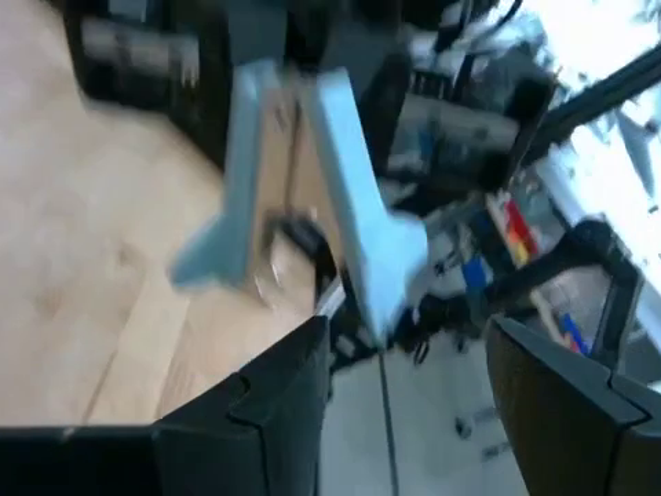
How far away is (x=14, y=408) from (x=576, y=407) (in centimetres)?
30.4

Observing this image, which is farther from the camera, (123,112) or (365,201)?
(123,112)

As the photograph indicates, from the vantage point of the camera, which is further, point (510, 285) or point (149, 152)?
point (510, 285)

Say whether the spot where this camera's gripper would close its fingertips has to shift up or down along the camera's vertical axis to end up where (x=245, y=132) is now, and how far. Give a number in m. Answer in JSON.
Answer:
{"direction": "up", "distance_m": 0.042}

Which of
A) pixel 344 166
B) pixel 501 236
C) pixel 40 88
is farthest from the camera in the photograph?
pixel 501 236

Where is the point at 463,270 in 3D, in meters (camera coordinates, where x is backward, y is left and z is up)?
(-4.544, -1.384, -0.237)

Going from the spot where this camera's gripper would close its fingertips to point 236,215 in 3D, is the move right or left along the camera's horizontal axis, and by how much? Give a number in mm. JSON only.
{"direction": "left", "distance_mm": 38}

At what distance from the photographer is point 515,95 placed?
17.3 centimetres

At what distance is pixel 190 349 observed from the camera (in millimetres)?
399

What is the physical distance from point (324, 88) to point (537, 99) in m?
0.124

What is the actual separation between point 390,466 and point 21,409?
2.401m

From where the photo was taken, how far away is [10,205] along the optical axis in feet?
1.068

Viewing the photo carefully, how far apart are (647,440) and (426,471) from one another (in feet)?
9.744

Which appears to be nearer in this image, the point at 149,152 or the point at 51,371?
the point at 51,371

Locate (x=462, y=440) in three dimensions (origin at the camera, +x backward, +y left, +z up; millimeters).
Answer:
(-3414, -1037, -1514)

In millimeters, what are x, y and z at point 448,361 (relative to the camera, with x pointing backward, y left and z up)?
(-4068, -1099, -1058)

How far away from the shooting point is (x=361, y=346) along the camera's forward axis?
2.587 ft

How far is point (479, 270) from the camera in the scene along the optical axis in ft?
14.301

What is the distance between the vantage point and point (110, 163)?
42.9cm

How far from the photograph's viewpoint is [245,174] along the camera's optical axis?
0.088 m

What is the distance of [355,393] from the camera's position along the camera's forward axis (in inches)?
95.47

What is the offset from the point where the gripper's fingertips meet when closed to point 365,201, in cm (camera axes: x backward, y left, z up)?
(2.0, 1.1, 2.9)

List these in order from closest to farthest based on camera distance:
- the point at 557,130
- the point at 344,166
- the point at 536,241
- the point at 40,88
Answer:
the point at 344,166
the point at 40,88
the point at 557,130
the point at 536,241

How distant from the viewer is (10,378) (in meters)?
0.272

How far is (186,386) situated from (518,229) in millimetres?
4332

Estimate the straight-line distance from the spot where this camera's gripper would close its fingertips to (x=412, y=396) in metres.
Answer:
3.128

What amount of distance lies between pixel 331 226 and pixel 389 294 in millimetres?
19
